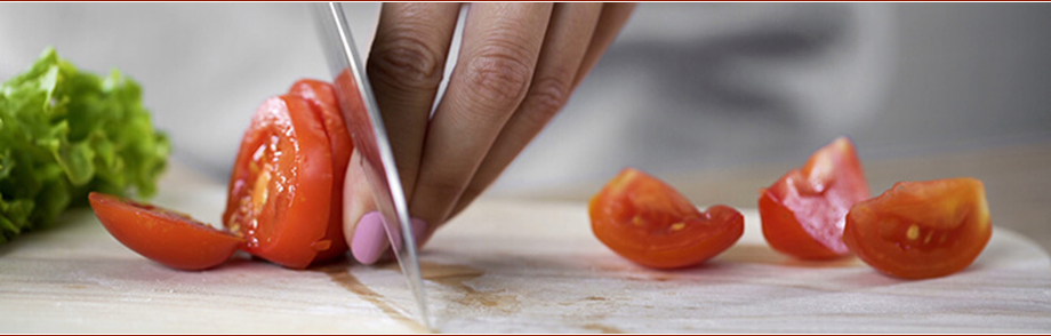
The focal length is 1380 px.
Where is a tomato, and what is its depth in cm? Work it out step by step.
Location: (339, 154)
Edge pixels: (321, 81), (342, 255)
Span in the image = sqrt((342 - 321)^2 + (255 - 81)^2) = 175 px
Real span ≈ 5.5 cm
Depth = focal length * real span / span in the image = 1380 * 5.5 / 175 = 43.4 cm
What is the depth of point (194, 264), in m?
0.414
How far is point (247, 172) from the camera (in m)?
0.452
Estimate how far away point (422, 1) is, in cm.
41.3
